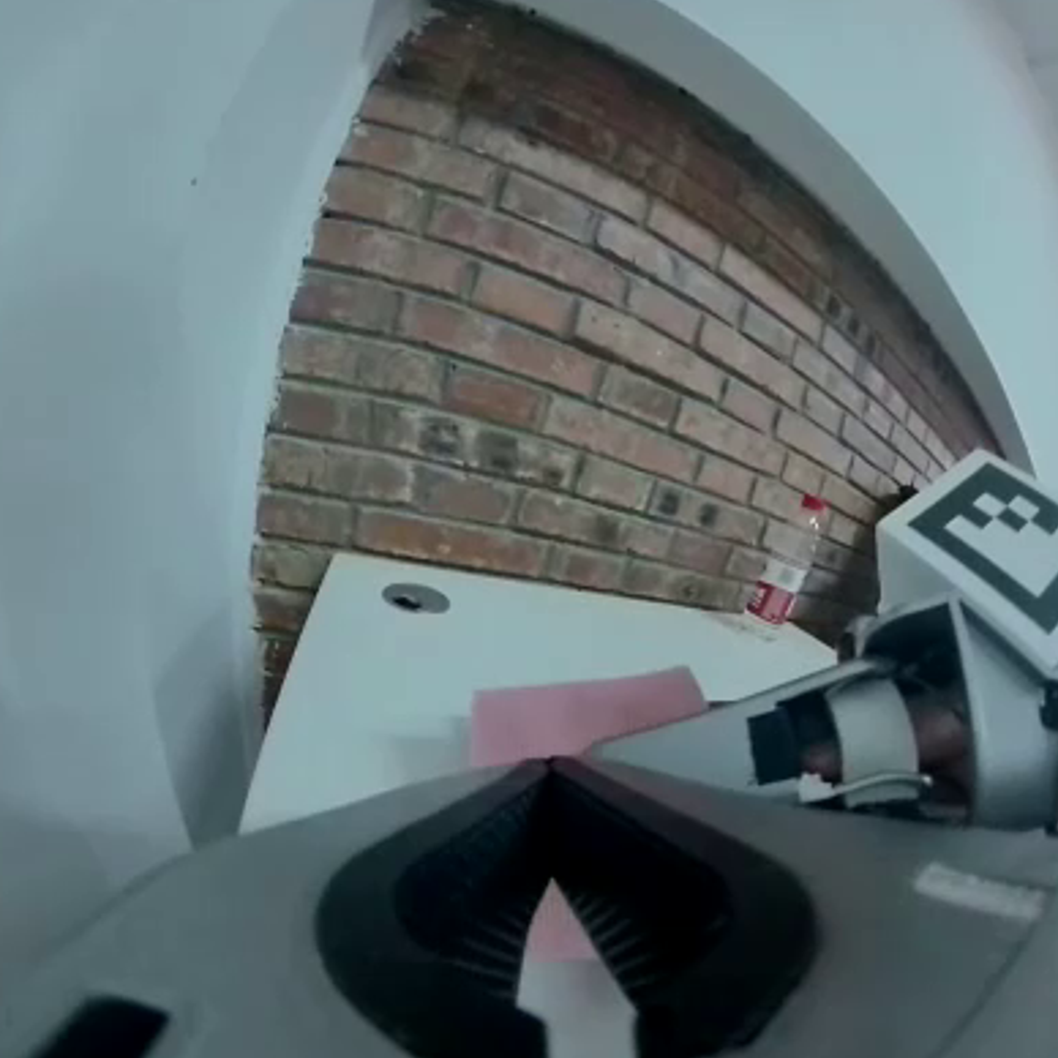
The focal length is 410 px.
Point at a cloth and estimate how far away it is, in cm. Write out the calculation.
Position in the image: (582, 718)
Edges: (471, 730), (701, 702)
Span in pixels = √((701 − 471)² + (730 − 702)²) = 232 px
Physical span ≈ 9.0 cm
Depth = focal length × physical span / span in pixels = 410 × 9.0 / 232 = 15.9 cm
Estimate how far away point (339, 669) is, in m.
0.269
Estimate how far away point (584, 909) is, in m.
0.089
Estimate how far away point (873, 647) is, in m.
0.098
